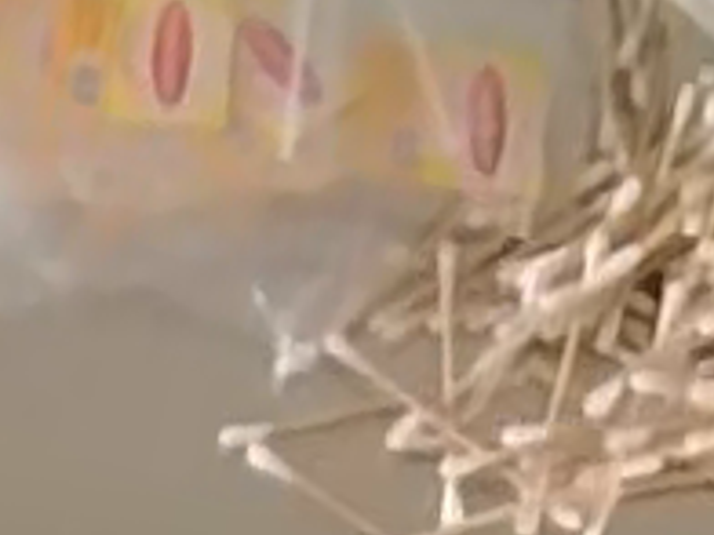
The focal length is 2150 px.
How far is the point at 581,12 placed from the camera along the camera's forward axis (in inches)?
21.40

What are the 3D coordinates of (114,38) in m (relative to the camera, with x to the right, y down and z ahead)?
(-0.058, -0.055, 0.514)

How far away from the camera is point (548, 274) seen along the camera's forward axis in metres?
0.508

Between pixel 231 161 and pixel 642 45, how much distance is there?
113 mm

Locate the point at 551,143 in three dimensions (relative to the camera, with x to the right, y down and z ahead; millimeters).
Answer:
(46, -30, 523)

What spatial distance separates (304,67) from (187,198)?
4.3 cm

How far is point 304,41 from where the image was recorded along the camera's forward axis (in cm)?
51.5

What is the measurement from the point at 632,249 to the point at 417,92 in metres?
0.063

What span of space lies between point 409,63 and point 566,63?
42mm

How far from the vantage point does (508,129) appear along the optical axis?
20.45 inches

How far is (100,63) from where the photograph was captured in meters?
0.511

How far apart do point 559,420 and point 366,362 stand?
47 millimetres

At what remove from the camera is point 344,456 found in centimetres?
49.7

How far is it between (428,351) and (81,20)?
4.53 inches

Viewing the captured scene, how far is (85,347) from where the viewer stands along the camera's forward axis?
495 mm

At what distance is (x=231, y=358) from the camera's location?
50.0cm

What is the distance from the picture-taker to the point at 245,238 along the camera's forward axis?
0.504 meters

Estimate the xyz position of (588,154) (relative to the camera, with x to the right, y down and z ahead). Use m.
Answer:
(0.055, -0.027, 0.525)
